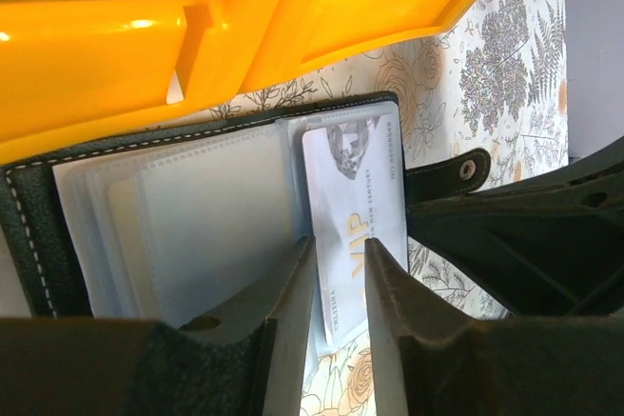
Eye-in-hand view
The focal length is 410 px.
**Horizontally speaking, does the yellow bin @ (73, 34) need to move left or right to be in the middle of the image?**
Right.

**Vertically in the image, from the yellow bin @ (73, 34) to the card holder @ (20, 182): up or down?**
Down.

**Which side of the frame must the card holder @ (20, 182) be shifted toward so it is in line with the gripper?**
Right.

